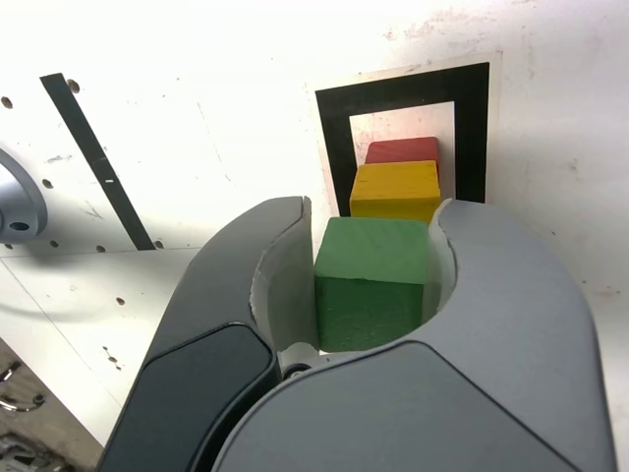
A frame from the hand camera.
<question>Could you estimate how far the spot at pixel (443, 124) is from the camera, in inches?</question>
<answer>8.9 inches</answer>
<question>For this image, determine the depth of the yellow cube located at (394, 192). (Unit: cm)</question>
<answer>17.7 centimetres</answer>
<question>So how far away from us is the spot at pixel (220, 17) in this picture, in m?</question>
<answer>0.218 metres</answer>
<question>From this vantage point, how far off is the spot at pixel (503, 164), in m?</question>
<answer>0.233 metres</answer>
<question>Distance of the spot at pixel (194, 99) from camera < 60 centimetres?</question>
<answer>Yes</answer>
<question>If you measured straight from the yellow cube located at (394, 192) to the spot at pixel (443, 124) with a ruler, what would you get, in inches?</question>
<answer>3.1 inches</answer>
